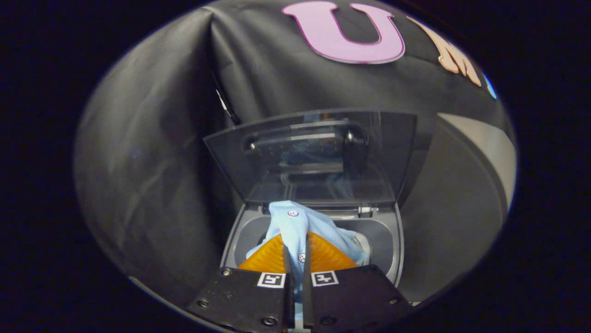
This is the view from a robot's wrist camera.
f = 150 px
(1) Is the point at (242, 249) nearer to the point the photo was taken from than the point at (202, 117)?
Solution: yes
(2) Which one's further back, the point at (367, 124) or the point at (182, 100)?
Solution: the point at (182, 100)
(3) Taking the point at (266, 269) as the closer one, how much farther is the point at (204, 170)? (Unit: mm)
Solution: 279 mm
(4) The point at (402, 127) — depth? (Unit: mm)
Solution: 159 mm
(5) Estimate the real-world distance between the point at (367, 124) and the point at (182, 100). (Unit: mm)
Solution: 406 mm
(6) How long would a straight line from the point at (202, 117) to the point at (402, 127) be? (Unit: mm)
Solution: 452 mm
